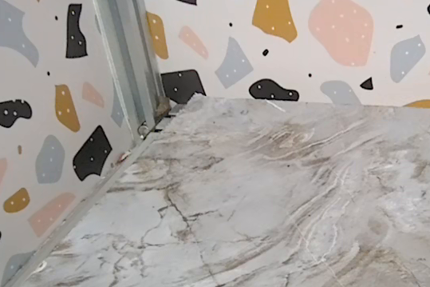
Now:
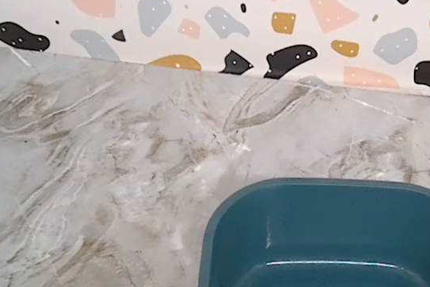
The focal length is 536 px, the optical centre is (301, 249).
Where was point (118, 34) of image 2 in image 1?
[366, 83]
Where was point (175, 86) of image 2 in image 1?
[429, 122]
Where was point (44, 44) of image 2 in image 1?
[294, 97]
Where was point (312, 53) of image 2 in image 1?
out of view
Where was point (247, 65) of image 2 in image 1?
out of view
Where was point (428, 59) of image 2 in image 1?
out of view
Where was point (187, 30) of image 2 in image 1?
out of view
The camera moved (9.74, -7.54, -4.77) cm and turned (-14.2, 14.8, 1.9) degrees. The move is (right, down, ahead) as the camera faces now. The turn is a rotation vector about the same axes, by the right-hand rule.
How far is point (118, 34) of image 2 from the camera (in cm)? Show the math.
Match in image 1: (366, 83)
Lens distortion: small, but non-square pixels can throw off triangulation
Depth ≈ 48.5 cm
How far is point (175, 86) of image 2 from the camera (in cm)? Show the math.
Match in image 1: (429, 122)
Lens distortion: small, but non-square pixels can throw off triangulation
Depth ≈ 46.5 cm
